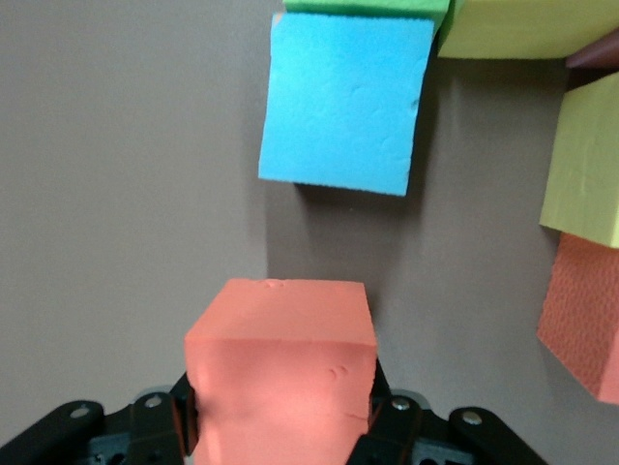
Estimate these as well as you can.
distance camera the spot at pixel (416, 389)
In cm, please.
21.3 centimeters, roughly.
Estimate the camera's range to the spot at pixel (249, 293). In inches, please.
It's roughly 6.3 inches from the lens.
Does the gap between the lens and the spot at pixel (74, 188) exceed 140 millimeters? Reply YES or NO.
YES
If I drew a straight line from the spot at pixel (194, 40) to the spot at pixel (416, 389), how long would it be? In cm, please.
Straight line: 22.9 centimeters.
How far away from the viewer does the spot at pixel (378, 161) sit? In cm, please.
Its depth is about 14.0 centimeters.
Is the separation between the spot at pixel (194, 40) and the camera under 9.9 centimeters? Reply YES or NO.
NO
